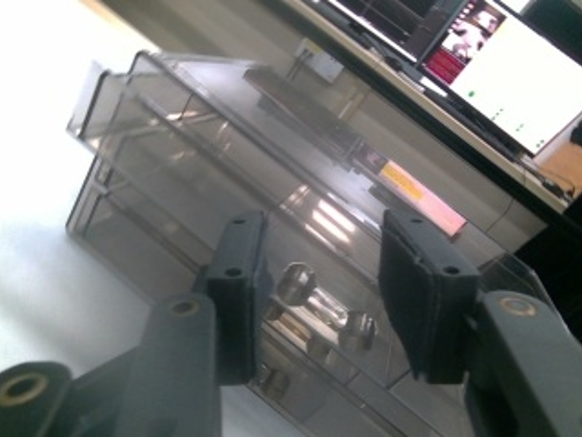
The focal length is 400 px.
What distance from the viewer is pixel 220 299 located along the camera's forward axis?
0.075 metres

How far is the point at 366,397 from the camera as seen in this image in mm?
167

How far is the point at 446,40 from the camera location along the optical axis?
5.089ft

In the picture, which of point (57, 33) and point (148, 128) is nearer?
point (148, 128)

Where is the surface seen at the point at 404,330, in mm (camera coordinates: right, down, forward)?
(25, 25, 87)

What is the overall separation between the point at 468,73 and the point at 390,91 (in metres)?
0.692

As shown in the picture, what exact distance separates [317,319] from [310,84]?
4.382ft

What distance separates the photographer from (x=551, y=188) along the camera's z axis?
1389 mm

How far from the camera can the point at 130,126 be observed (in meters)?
0.143

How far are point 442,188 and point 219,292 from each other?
1377mm

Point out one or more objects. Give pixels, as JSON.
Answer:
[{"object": "small metal drawer handle", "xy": [322, 310]}]

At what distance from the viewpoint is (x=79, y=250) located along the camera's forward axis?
0.197m

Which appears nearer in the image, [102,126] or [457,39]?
[102,126]

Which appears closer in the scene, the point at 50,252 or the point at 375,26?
the point at 50,252

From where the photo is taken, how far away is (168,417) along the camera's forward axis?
1.89 inches

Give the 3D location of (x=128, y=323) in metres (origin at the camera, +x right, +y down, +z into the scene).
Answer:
(-0.076, 0.049, 0.182)

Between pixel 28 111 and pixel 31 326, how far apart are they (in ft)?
0.526

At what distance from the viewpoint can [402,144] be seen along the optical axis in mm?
1344
